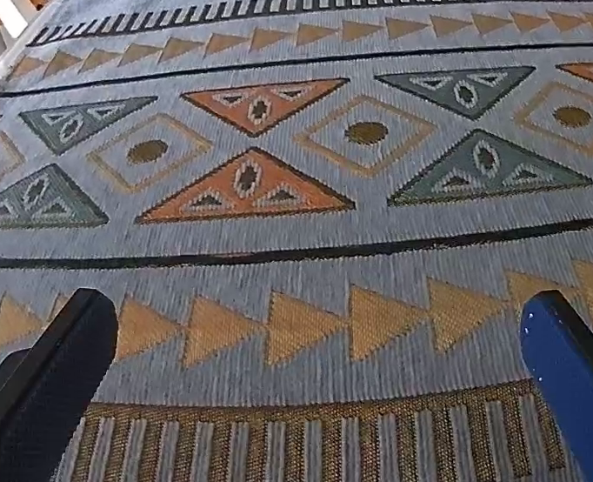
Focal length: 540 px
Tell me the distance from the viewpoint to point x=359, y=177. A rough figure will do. around 21 cm
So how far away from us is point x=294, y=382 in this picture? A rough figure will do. around 16 cm
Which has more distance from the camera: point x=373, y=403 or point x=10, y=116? point x=10, y=116
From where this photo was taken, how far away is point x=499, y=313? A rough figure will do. around 16 cm
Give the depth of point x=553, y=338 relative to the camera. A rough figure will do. around 9 cm
